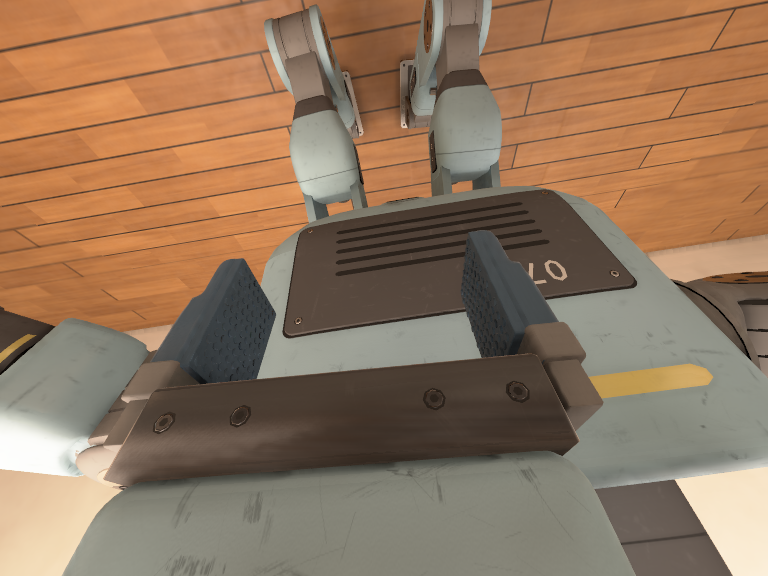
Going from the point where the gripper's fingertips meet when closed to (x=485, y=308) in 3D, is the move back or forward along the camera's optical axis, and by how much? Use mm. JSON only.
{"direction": "back", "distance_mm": 28}

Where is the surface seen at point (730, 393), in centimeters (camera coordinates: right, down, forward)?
(20.7, 6.3, 16.7)

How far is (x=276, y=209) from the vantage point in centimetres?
144.6

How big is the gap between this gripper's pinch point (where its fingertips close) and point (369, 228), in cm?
17.8

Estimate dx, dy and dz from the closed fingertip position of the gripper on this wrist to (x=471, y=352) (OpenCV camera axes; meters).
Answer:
(0.074, 0.051, 0.070)

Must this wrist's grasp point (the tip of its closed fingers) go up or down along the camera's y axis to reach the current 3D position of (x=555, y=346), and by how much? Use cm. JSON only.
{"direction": "down", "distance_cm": 2.0}

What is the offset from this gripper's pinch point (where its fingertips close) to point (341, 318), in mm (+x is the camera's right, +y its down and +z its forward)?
(-24, 30, 100)

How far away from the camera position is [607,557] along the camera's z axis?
41 millimetres

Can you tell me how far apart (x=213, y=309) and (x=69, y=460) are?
0.283m

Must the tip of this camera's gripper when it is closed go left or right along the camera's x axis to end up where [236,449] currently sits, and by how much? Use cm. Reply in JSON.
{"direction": "left", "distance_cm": 2.0}

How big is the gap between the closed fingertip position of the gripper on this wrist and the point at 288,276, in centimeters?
16.8

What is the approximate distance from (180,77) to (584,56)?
4.913 feet

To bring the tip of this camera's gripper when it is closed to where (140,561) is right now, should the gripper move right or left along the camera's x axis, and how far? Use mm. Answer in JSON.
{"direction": "left", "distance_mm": 29}

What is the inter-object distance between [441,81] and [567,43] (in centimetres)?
79.3

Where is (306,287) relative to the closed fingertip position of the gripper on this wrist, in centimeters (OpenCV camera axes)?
(-6.1, 0.5, 12.8)

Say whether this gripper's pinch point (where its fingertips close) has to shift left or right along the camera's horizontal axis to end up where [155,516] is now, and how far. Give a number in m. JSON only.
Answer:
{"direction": "left", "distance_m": 0.030}

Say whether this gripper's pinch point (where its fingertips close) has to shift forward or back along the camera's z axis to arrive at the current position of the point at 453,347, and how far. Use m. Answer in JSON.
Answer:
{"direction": "forward", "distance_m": 0.074}

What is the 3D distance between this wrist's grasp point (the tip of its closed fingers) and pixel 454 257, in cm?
14.8

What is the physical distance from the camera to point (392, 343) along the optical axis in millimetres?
213

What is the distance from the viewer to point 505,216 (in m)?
0.283
